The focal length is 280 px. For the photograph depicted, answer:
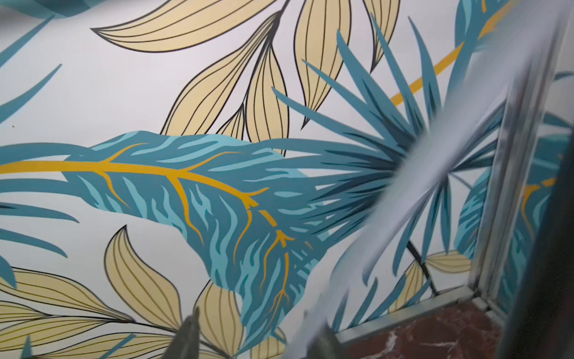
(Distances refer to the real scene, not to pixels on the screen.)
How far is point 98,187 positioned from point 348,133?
0.360 meters

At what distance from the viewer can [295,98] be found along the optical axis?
38.7 cm

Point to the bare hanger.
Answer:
[417, 176]

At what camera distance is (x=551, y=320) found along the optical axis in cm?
12.7

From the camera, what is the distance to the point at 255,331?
54.7 cm

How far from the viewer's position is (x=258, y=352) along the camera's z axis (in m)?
0.570

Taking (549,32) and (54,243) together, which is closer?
(54,243)

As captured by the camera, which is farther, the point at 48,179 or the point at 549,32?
the point at 549,32

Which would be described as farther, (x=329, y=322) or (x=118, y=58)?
(x=329, y=322)

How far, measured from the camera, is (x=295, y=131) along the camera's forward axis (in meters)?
0.407

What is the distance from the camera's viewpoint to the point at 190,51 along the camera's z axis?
0.320m

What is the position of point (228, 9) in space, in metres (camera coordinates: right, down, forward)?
(-0.069, -0.185, 0.316)

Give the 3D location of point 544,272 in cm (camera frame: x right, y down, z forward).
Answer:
(9.5, 3.2, 12.1)

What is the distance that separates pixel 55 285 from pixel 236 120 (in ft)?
1.150

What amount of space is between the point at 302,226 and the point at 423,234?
0.250 m

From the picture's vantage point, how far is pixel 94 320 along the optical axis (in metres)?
0.428

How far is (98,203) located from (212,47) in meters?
0.246

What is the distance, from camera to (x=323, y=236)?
0.506 meters
